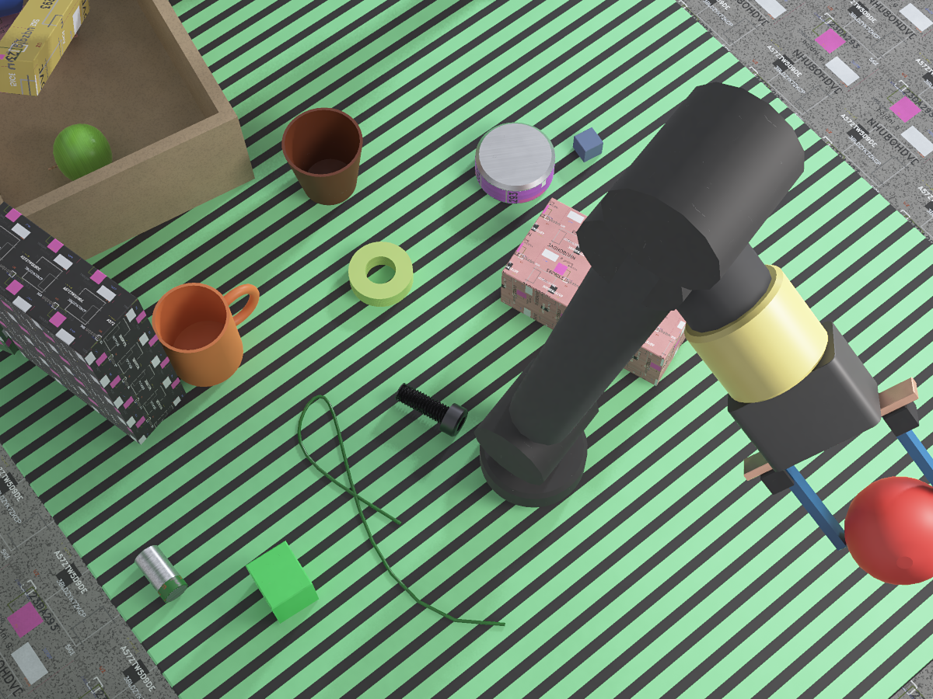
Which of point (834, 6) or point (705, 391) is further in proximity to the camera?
point (834, 6)

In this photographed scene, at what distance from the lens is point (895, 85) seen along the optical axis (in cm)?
259.8

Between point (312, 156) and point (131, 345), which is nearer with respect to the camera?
point (131, 345)

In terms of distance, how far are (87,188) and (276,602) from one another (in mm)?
448

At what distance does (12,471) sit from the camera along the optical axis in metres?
2.305

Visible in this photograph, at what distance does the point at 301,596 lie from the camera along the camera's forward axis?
1278mm

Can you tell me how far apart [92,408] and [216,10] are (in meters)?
0.498

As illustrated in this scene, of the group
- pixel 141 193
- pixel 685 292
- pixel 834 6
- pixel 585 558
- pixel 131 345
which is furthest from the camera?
pixel 834 6

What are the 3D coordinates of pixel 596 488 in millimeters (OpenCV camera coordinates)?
(127, 136, 1364)

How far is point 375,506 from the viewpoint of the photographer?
1355 millimetres

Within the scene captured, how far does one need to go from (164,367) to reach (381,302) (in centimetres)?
23.6

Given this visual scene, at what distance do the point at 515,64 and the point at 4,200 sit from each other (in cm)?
57.7

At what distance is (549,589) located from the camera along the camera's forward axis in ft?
4.343

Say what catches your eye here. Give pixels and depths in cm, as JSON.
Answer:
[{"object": "bolt", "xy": [434, 409], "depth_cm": 137.4}, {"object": "cup", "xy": [324, 153], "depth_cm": 150.4}]

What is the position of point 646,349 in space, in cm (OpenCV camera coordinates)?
(17.4, 0.0, 134.9)

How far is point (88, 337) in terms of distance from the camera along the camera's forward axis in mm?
1189

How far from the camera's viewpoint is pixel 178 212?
1485 millimetres

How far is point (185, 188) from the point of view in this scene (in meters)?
1.455
